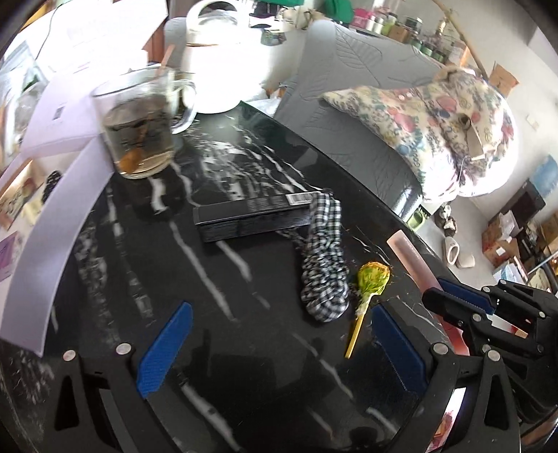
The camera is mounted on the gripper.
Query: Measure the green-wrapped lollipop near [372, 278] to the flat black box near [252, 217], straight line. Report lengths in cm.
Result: 10.4 cm.
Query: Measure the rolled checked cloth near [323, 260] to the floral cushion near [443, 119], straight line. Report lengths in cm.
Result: 30.3 cm.
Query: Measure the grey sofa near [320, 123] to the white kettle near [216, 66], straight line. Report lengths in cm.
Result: 26.2 cm.
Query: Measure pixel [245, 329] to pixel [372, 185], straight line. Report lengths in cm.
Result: 35.3 cm.
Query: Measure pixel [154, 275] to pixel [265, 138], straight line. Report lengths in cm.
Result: 22.4 cm.
